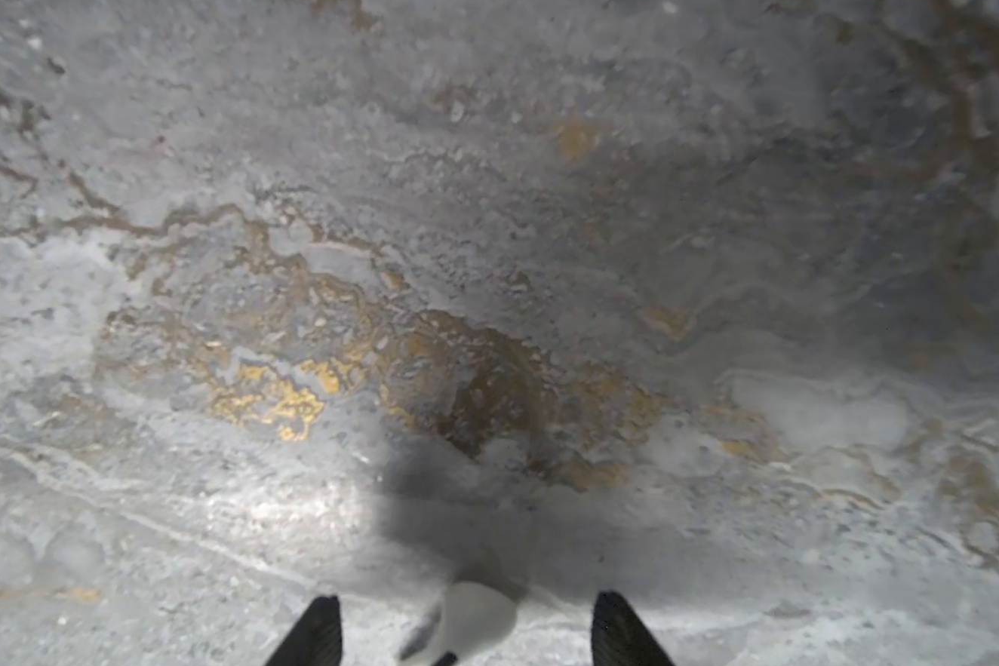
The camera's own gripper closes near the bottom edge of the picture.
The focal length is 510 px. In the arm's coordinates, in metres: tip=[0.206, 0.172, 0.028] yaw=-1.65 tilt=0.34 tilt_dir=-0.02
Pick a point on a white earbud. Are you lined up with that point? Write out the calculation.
White earbud: at (480, 615)
Where the gripper would land: (475, 567)
Error right in the image ≈ 0.002 m
Error up in the image ≈ -0.008 m
Image right, in the arm's axes = (cos(yaw), sin(yaw)) = (cos(-1.65), sin(-1.65)) = (-0.079, -0.997)
Image up, in the arm's axes = (-sin(yaw), cos(yaw)) = (0.997, -0.079)
Move = error right × image right + error up × image up = 0.002 × (-0.079, -0.997) + (-0.008) × (0.997, -0.079) = (-0.008, -0.001) m
Target = tip + move = (0.206, 0.172) + (-0.008, -0.001) = (0.198, 0.171) m
Distance to move = √((-0.008)² + (-0.001)²) = 0.008 m
Lined up (within 0.02 m)? 0.008 < 0.02, so yes
